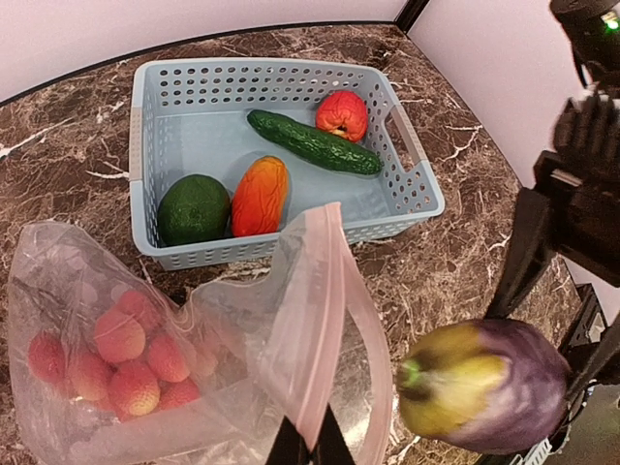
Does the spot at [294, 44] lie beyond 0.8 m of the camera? no
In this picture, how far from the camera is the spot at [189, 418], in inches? around 9.1 in
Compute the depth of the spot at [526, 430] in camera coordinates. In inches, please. around 3.8 in
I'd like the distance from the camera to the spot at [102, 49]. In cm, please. around 37.0 cm
